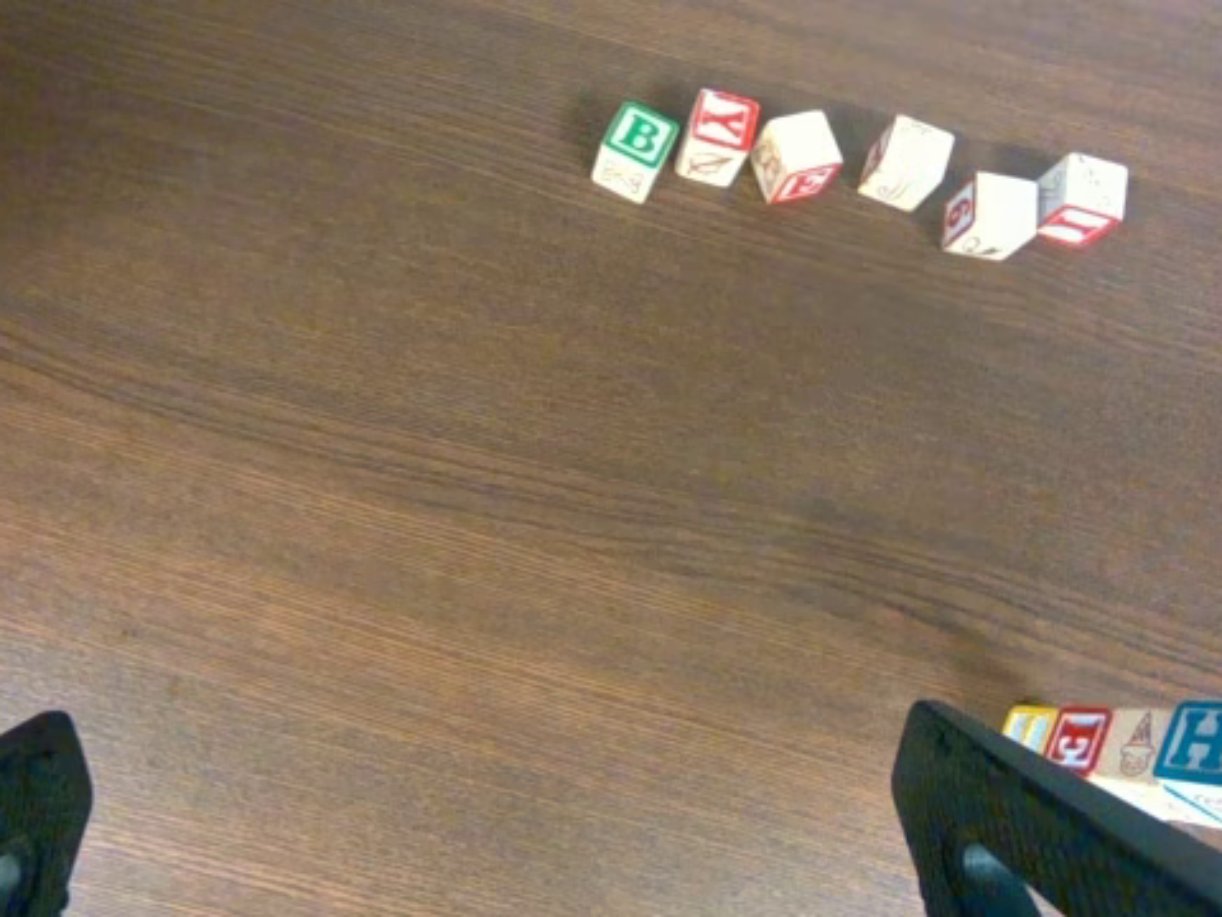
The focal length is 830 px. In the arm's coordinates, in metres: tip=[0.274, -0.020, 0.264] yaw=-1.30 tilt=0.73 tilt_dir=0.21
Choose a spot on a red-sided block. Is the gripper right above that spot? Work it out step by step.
Red-sided block: at (1083, 722)
Going straight down, the gripper lands at: (460, 706)
Offset right in the image ≈ 0.249 m
Offset up in the image ≈ -0.006 m
Image right, in the arm's axes = (cos(yaw), sin(yaw)) = (cos(-1.30), sin(-1.30)) = (0.267, -0.964)
Image up, in the arm's axes = (-sin(yaw), cos(yaw)) = (0.964, 0.267)
Move = offset right × image right + offset up × image up = 0.249 × (0.267, -0.964) + (-0.006) × (0.964, 0.267) = (0.061, -0.242) m
Goal = tip + move = (0.274, -0.020) + (0.061, -0.242) = (0.335, -0.262) m
Length of the move = √(0.061² + (-0.242)²) = 0.250 m
Lined up (within 0.02 m)? 0.250 ≥ 0.02, so no
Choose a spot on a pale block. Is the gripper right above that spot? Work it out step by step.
Pale block: at (907, 164)
Going straight down, the gripper lands at: (460, 706)
Offset right in the image ≈ 0.216 m
Offset up in the image ≈ 0.258 m
Image right, in the arm's axes = (cos(yaw), sin(yaw)) = (cos(-1.30), sin(-1.30)) = (0.267, -0.964)
Image up, in the arm's axes = (-sin(yaw), cos(yaw)) = (0.964, 0.267)
Move = offset right × image right + offset up × image up = 0.216 × (0.267, -0.964) + 0.258 × (0.964, 0.267) = (0.306, -0.139) m
Goal = tip + move = (0.274, -0.020) + (0.306, -0.139) = (0.580, -0.159) m
Length of the move = √(0.306² + (-0.139)²) = 0.336 m
Lined up (within 0.02 m)? 0.336 ≥ 0.02, so no
